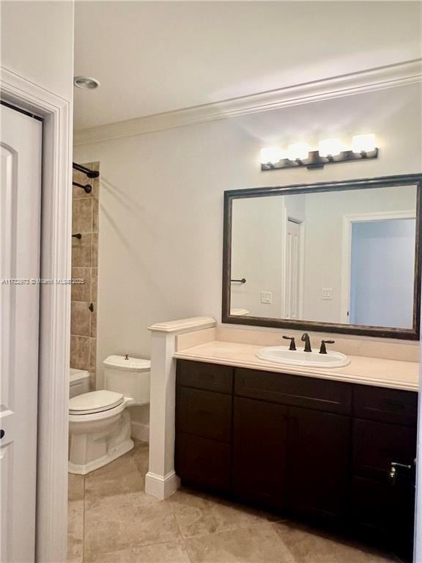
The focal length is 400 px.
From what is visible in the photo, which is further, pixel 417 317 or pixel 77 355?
pixel 77 355

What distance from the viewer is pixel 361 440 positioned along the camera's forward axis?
1.97 metres

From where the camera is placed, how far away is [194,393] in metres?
2.41

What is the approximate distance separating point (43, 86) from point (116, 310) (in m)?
2.21

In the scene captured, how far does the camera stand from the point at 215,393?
2.34m

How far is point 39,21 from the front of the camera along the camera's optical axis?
1.35 meters

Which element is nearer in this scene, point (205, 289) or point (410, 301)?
point (410, 301)

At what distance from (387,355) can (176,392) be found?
4.27 feet

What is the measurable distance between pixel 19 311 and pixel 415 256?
2.06 m

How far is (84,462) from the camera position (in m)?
2.72

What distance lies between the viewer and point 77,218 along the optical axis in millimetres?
3547

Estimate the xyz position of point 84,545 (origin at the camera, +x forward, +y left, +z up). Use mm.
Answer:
(1997, 638, -1333)

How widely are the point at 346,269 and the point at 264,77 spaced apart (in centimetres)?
129

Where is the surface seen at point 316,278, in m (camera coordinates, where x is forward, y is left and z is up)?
(2.60, -0.70, 0.02)

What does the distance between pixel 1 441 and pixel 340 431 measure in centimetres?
154

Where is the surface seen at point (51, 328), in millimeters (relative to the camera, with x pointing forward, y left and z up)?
(1431, 576, -171)

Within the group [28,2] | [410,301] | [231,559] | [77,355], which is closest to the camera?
[28,2]

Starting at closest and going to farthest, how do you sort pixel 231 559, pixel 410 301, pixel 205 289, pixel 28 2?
pixel 28 2
pixel 231 559
pixel 410 301
pixel 205 289

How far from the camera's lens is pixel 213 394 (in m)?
2.35

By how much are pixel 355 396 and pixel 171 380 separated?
1082 mm

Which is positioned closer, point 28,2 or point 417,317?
point 28,2

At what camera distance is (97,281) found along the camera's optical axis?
11.4 feet

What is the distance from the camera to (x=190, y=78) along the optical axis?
2436 millimetres
